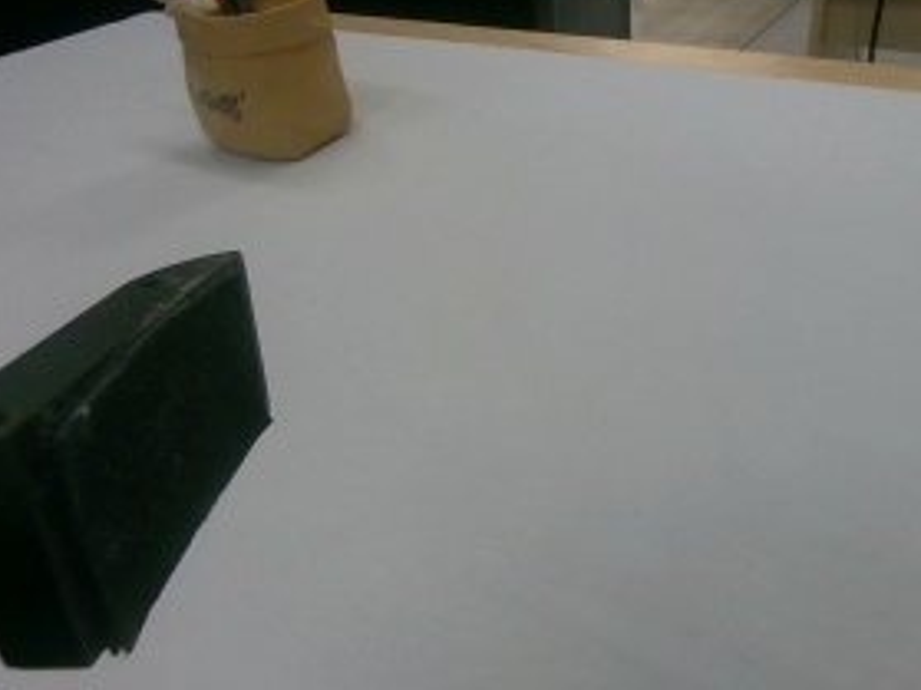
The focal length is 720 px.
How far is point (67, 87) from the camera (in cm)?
51.3
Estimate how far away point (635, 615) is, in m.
0.166
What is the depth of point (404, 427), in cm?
22.1
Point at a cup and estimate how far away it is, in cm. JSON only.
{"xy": [269, 90], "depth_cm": 36.0}
